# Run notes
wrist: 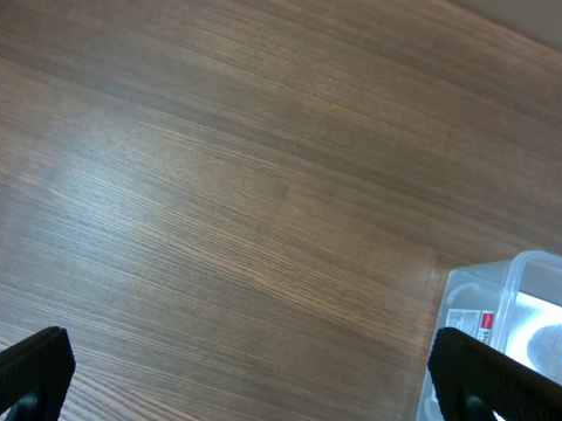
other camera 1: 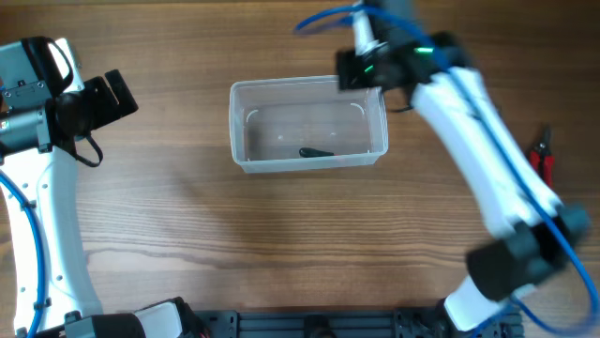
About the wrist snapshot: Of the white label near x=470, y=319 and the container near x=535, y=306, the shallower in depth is the white label.
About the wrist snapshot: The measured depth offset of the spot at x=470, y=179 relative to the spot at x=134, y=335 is 3.5 in.
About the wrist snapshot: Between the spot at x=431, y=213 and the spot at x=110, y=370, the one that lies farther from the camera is the spot at x=431, y=213.
